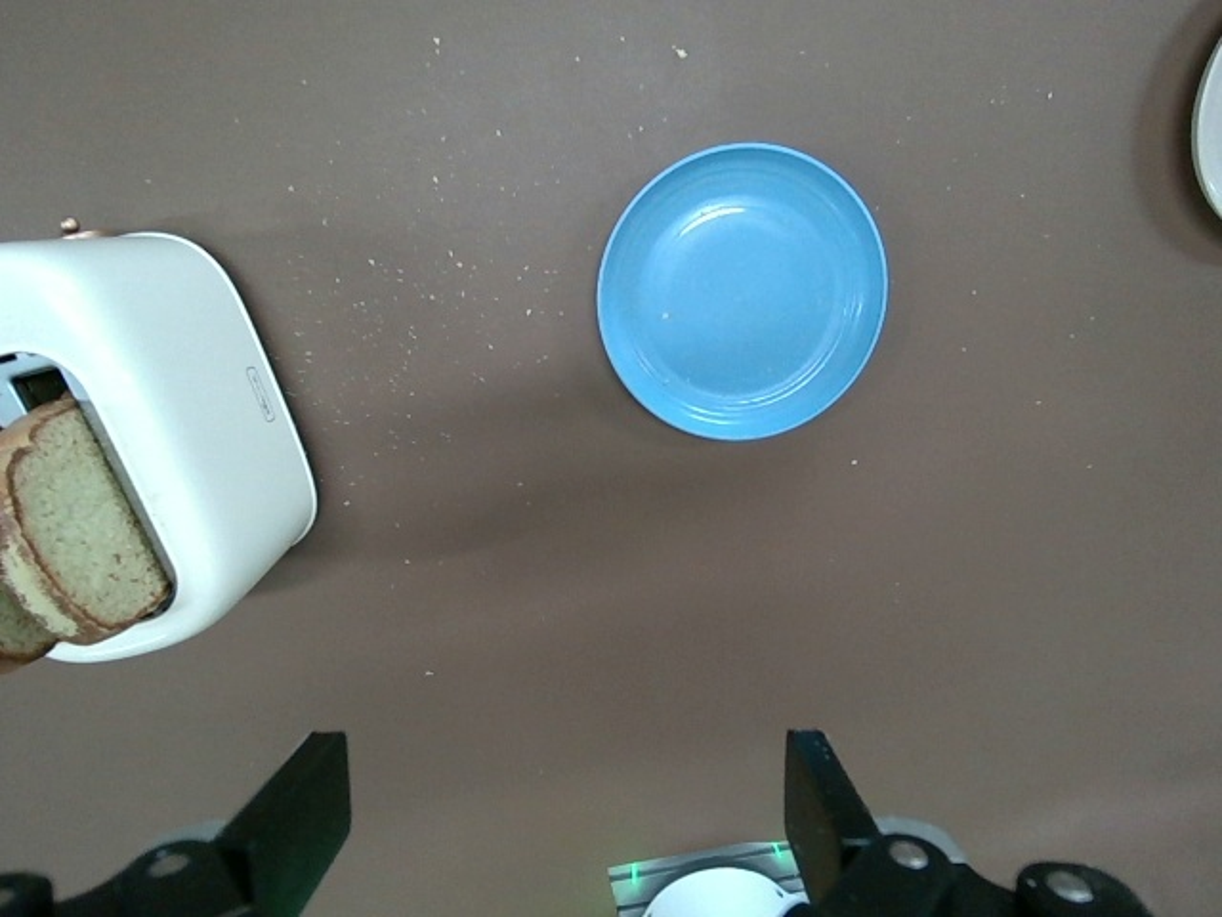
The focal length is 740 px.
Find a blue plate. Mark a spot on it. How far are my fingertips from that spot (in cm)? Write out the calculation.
Where the fingertips would meet: pixel (571, 746), depth ≈ 16.4 cm
Blue plate: pixel (745, 266), depth ≈ 51.0 cm
Ahead = object depth - fingertip depth = 51.0 - 16.4 = 34.6 cm
Right of the fingertips ≈ 9.8 cm
Down from the fingertips ≈ -20.0 cm
Distance = sqrt(ahead^2 + right^2 + down^2) = sqrt(34.6^2 + 9.8^2 + (-20.0)^2) = 41.1 cm
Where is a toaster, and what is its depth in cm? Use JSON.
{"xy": [128, 323], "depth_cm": 37.3}
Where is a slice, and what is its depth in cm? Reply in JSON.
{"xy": [79, 562], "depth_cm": 33.8}
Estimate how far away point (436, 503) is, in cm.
56.0
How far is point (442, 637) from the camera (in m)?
0.60
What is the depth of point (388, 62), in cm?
46.6
